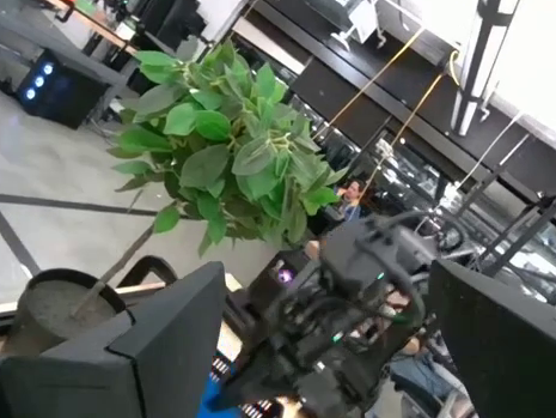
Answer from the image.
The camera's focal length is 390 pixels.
Operator: I'm trying to tell which is farther from the camera, point 184,147 or point 333,86.
Robot: point 333,86
Operator: what depth is point 422,145 at
Robot: 4.49 metres
Operator: is the camera less than 2.9 metres away from point 452,149
Yes or no?
Robot: no
Operator: Determine the distance from point 333,86 to point 202,14.
Robot: 1.79 metres
Operator: How far does point 493,41 lie from the point of view of this shot?
Robot: 2.23 metres
Operator: distance camera point 202,14
Robot: 4.67 metres
